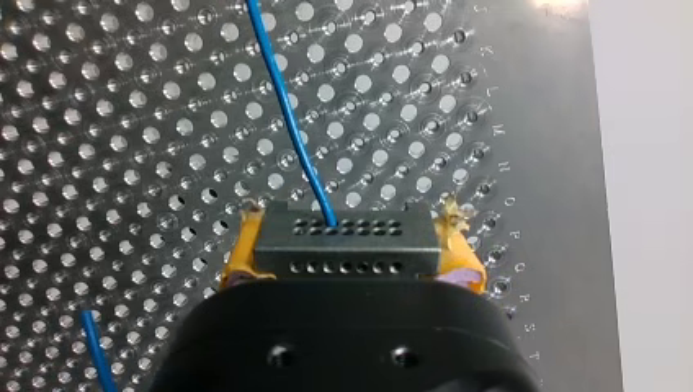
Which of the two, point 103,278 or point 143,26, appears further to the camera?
point 103,278

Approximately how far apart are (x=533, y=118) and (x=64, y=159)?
0.260 meters

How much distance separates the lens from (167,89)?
0.264 meters

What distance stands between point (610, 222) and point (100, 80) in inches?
11.39

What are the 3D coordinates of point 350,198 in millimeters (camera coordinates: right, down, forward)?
(3, -2, 275)

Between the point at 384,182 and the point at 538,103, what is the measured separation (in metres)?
0.088

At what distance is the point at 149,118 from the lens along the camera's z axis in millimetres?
270

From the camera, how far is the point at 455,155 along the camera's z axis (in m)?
0.263

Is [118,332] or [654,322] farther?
[118,332]

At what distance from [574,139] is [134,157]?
0.239 meters

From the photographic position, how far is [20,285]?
31.1cm

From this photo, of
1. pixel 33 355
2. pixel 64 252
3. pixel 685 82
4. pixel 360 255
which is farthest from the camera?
pixel 33 355

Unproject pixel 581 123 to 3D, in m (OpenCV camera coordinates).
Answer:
(0.121, -0.040, 0.252)

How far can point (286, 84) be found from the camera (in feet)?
0.846

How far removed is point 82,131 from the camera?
275 millimetres

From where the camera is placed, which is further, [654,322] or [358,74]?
[654,322]

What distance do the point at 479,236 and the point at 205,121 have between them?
0.165 m

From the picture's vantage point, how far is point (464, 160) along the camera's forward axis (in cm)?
26.3

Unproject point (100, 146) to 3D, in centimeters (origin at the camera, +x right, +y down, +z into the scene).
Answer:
(-13.8, -3.2, 27.7)

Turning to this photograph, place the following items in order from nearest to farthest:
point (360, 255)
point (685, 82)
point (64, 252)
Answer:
point (360, 255) → point (685, 82) → point (64, 252)

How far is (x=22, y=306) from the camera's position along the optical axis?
0.316 metres

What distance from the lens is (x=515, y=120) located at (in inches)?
10.01

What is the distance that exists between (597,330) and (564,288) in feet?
0.114
